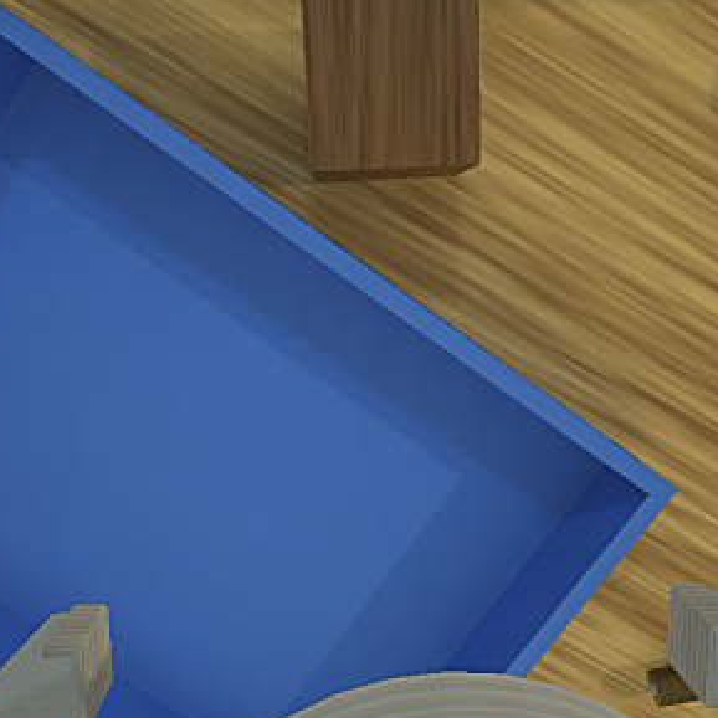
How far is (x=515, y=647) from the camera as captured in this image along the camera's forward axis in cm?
26.9

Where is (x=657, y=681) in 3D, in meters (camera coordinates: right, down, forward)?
(0.118, 0.128, 0.301)

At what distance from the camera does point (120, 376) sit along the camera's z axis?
0.936 feet

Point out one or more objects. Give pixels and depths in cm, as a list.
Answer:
- cube [391,80]: 22.4 cm
- tray [150,431]: 28.9 cm

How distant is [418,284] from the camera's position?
0.935 feet

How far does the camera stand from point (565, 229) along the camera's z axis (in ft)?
0.93

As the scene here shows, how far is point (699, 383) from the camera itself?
29.4 centimetres

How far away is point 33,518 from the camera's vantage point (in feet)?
0.96

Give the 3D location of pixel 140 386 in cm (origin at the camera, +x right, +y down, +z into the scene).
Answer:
(-8.3, 1.1, 28.6)

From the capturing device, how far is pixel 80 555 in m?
0.30

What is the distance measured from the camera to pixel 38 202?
0.900 feet
